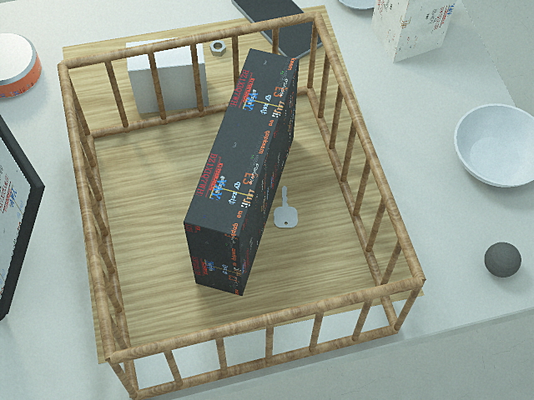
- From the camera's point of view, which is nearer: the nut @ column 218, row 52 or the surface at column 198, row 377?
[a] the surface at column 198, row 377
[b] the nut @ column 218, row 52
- a
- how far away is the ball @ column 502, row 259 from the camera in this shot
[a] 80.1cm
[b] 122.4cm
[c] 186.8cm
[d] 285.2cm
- a
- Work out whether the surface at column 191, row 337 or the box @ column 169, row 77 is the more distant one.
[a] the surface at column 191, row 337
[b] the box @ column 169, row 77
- b
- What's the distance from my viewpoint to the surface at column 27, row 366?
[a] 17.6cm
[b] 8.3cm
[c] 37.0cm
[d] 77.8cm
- d
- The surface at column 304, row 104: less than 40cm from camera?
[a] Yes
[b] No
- b
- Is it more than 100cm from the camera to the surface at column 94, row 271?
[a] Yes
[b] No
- b
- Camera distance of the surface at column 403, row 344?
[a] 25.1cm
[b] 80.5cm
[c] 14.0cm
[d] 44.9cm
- b
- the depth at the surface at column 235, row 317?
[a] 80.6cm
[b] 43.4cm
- a
